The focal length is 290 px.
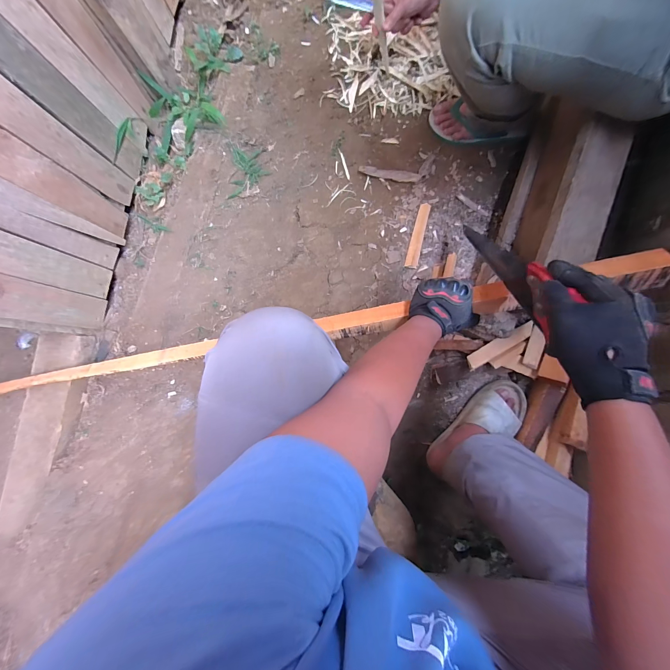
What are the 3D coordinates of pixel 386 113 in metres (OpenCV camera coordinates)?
(0.144, -0.624, 0.816)

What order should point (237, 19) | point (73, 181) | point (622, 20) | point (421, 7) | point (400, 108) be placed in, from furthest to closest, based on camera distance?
point (237, 19) > point (400, 108) > point (73, 181) > point (421, 7) > point (622, 20)

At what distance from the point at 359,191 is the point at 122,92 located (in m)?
0.689

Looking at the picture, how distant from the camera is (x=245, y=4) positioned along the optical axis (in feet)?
2.946

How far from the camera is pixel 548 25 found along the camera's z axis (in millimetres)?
402

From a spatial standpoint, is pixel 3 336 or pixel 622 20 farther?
pixel 3 336

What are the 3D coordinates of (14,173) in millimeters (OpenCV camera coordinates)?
(-646, -326, 584)

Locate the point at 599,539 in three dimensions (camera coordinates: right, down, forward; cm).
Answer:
(25.4, 19.6, 27.9)

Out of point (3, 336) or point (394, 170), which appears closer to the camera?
point (394, 170)

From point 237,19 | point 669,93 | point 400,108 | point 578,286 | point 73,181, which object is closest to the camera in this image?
point 578,286

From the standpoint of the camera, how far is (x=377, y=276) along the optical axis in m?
0.803

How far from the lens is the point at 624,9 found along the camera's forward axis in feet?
1.299

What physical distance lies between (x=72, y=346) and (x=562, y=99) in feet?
4.653

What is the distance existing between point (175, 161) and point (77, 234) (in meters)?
0.350

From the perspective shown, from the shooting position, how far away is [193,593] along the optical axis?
0.388 feet

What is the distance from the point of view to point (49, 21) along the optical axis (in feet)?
1.980

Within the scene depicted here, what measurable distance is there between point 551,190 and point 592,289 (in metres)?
0.477

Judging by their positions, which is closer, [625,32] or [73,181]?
[625,32]

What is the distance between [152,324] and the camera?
0.840m

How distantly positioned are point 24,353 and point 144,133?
2.565 feet

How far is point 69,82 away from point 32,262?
41.8 centimetres

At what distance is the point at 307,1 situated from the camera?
0.866 metres

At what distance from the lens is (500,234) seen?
0.707 metres
